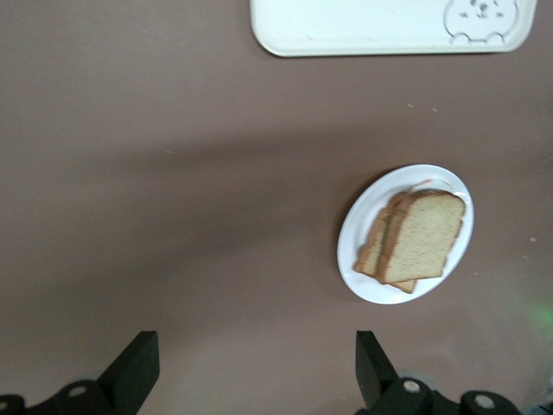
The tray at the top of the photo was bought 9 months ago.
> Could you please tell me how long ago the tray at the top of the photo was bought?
The tray was bought 9 months ago.
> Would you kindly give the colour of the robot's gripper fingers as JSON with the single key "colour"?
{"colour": "black"}
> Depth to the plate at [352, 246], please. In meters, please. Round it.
0.48 m
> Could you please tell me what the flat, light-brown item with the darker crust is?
A slice of bread
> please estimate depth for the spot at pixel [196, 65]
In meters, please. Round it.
0.36 m
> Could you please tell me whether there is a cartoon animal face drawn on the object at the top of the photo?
Yes, there is a cartoon animal face drawn on it.
